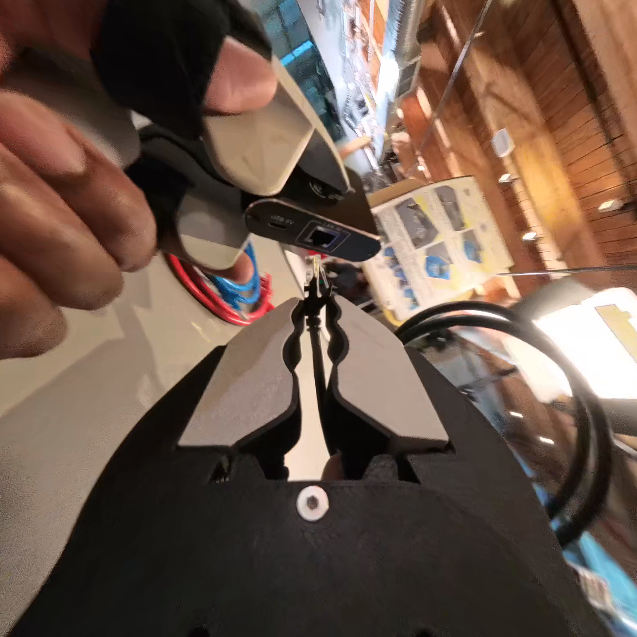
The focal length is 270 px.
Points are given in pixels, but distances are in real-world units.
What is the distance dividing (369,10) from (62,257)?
7032 millimetres

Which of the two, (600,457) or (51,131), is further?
(600,457)

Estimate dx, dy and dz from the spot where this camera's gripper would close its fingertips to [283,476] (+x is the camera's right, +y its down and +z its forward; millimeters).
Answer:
(-27, 135, 69)

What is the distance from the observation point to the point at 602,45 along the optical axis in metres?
1.796

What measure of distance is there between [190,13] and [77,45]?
0.027m

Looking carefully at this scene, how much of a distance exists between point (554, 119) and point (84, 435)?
421.2cm

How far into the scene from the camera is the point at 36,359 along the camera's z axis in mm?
104

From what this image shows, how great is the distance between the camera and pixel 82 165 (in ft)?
0.212

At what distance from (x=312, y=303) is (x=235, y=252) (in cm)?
4.4

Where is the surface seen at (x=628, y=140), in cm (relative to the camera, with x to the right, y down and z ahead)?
(258.6, -148.3, 222.7)

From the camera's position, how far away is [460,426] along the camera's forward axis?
0.221 feet

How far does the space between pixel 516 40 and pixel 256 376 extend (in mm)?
4431

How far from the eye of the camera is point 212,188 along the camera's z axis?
122 millimetres

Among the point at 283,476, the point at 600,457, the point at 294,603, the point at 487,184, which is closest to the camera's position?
the point at 294,603

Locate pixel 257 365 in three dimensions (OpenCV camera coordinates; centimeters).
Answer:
(-2.0, 1.5, 8.6)

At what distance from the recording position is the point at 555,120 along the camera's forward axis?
2.740 meters

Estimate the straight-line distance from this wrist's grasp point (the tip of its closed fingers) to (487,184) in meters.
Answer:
5.129

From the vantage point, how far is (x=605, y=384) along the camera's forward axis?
57.1 cm

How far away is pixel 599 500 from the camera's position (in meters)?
0.091

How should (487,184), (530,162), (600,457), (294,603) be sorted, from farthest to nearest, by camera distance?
(487,184), (530,162), (600,457), (294,603)

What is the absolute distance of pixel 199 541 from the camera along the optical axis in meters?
0.045

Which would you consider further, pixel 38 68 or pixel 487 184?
pixel 487 184

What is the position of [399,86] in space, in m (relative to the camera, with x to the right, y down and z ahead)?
(1.157, -3.309, 3.810)

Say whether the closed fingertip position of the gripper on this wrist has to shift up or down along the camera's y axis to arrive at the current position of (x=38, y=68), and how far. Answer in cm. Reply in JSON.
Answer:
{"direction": "up", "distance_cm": 5.7}

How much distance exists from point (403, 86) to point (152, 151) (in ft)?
16.968

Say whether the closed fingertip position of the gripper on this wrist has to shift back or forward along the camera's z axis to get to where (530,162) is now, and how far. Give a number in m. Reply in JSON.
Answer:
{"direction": "forward", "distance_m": 2.778}
